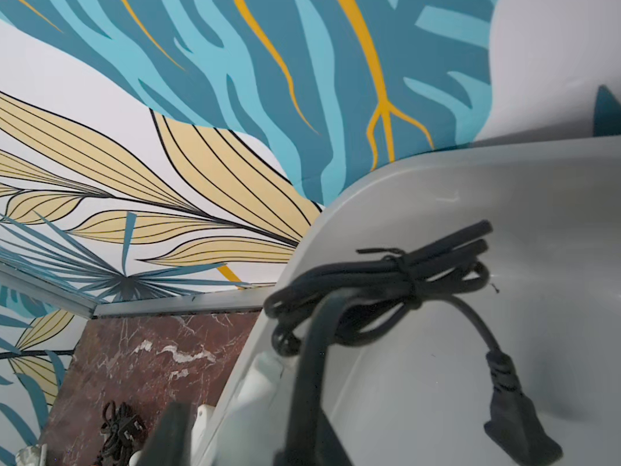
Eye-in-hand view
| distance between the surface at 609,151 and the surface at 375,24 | 0.094 m |
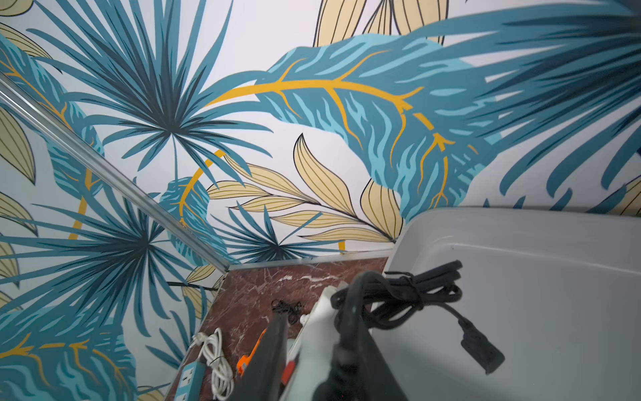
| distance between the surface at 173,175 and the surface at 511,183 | 0.760 m |
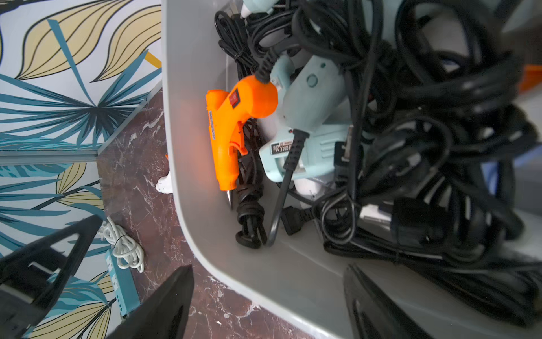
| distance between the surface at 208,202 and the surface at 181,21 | 0.181 m |
